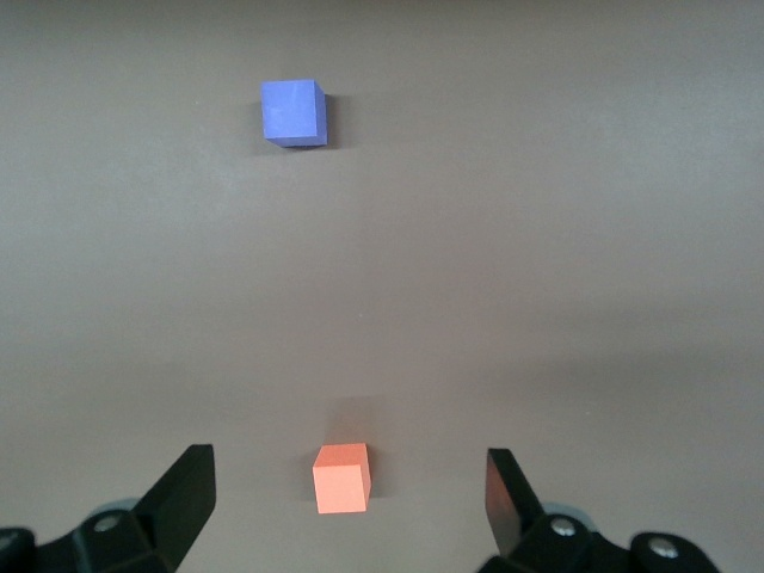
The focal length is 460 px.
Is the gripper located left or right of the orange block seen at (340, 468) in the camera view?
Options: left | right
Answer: right
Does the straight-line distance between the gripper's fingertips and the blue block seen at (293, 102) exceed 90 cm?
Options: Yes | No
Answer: No
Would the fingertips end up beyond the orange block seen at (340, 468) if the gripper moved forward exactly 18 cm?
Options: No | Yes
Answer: No
